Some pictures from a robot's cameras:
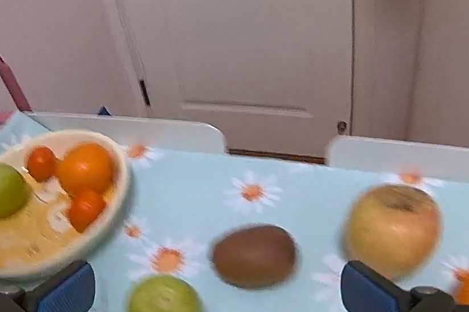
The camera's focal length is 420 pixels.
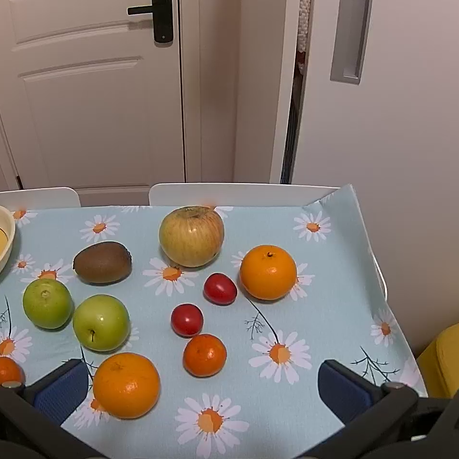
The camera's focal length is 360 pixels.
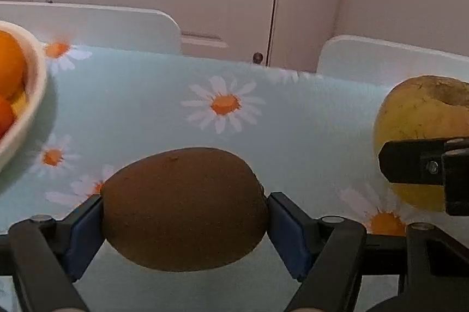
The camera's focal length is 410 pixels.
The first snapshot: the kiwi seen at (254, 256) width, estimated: 6.4 centimetres
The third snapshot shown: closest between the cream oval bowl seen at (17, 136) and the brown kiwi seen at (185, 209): the brown kiwi
